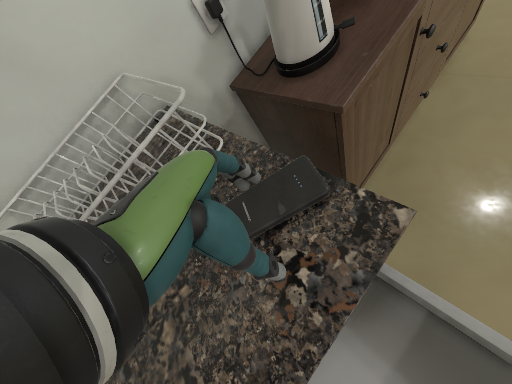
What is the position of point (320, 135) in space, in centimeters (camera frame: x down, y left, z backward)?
(-17.5, -20.0, -57.6)

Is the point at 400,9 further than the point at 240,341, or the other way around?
the point at 400,9

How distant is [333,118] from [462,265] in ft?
2.947

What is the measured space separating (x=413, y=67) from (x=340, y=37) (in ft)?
1.264

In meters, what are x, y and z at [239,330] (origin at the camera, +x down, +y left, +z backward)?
(0.159, 0.019, -0.214)

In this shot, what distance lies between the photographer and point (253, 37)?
0.638 m

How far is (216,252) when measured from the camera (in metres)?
0.103

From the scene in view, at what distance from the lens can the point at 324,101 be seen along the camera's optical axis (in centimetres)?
43.8

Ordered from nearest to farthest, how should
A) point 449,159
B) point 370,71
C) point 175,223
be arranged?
1. point 175,223
2. point 370,71
3. point 449,159

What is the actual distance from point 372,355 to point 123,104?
2.338ft

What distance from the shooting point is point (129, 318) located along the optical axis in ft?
0.184

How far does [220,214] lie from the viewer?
0.101 metres

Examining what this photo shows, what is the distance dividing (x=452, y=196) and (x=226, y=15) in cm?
121.4

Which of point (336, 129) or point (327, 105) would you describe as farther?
point (336, 129)

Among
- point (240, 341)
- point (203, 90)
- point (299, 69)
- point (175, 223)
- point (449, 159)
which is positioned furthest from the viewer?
point (449, 159)

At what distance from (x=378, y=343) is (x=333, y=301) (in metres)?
0.159

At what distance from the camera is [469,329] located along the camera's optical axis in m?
0.186

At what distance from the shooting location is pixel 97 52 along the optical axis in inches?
16.10

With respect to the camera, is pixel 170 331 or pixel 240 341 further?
pixel 170 331

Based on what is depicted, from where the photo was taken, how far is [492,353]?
0.218 metres

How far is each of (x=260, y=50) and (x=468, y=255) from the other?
3.884 ft

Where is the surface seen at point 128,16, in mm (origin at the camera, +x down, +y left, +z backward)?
(-393, 286, -417)

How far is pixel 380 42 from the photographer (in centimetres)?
43.6
